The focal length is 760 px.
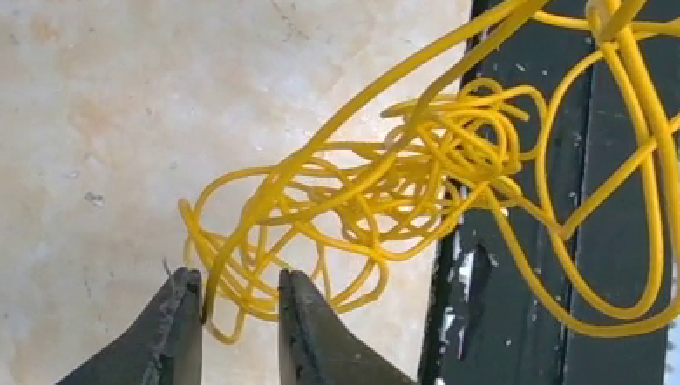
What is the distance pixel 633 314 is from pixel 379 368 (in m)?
0.320

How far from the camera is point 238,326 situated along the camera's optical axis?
33.2 centimetres

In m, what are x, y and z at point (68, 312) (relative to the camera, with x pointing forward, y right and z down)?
(0.321, -0.120, 0.053)

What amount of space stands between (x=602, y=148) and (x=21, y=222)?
11.46 inches

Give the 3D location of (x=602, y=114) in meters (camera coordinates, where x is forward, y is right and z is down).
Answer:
(0.413, 0.134, -0.041)

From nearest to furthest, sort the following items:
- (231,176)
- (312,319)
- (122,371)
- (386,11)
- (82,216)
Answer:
1. (122,371)
2. (312,319)
3. (82,216)
4. (231,176)
5. (386,11)

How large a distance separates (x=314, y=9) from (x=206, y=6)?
0.055 m

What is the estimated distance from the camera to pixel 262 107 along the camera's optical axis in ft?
1.201

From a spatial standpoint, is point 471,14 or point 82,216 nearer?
point 82,216

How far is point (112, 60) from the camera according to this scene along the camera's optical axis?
349mm

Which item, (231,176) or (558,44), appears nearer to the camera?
(231,176)

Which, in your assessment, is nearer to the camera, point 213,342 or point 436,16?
point 213,342

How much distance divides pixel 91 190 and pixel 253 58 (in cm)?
10.3

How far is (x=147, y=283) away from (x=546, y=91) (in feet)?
0.748

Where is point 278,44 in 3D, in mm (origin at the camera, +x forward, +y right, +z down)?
(375, -32, -74)

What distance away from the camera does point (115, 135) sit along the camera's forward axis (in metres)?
0.342

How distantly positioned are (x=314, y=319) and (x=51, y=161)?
25.4 cm

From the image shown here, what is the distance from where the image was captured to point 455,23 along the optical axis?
0.406 metres

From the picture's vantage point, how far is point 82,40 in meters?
0.347

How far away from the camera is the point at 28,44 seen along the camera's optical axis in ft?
1.112

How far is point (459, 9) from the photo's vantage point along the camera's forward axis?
16.10 inches

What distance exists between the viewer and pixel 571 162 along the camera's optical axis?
40.5 centimetres

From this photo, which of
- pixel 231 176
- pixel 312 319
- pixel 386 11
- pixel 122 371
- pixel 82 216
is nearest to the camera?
pixel 122 371
